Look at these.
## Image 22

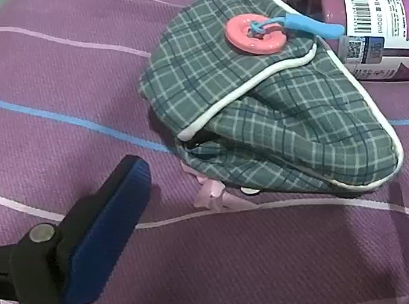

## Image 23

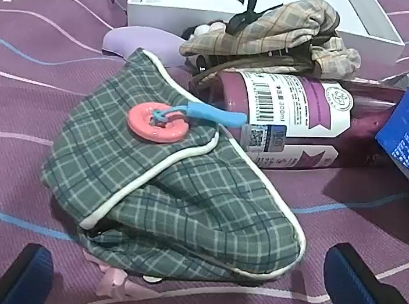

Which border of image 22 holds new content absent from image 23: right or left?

left

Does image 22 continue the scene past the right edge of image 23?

no

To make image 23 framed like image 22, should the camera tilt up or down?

down

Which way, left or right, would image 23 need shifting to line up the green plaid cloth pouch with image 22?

right

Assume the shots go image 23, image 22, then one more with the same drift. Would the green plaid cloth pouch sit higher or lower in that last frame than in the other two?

higher

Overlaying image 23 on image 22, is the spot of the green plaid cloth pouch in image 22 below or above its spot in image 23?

above

